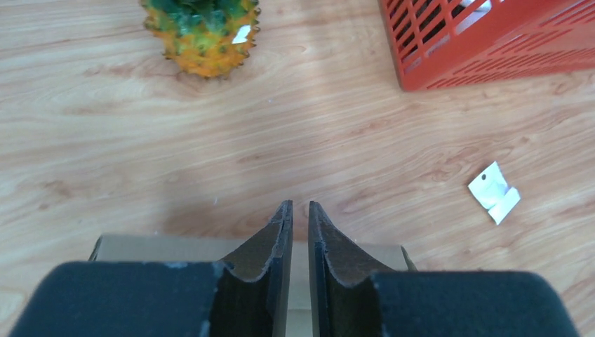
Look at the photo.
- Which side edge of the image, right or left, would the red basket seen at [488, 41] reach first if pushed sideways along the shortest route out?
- Right.
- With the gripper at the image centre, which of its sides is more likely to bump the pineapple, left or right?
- Left.
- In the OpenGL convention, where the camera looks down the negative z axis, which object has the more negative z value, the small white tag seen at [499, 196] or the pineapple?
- The small white tag.
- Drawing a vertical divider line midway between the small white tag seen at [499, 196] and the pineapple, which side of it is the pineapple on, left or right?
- Left.
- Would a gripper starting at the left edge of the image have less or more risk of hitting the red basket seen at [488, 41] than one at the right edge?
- Less.
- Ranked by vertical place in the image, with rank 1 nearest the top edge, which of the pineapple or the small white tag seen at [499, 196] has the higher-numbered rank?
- The small white tag.
